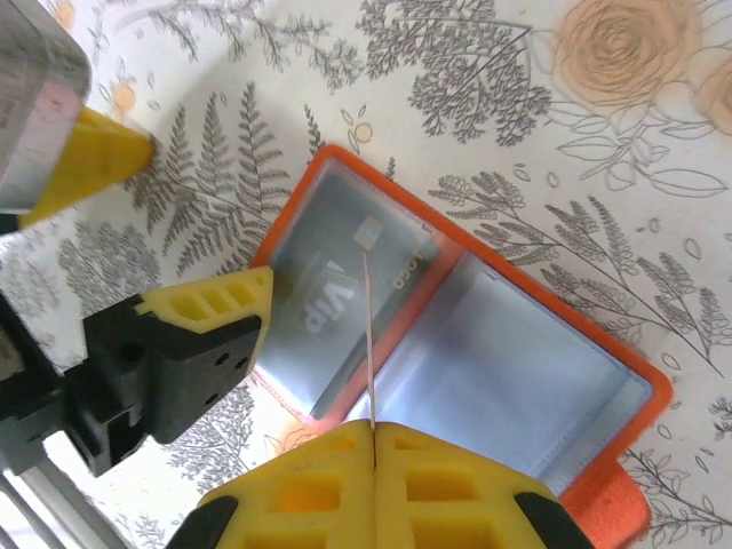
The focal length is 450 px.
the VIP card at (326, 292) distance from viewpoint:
17.7 cm
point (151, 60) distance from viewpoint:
20.6 cm
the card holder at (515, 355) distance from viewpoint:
15.1 cm
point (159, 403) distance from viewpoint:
13.6 cm
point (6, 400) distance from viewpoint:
11.7 cm
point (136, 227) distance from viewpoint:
21.6 cm
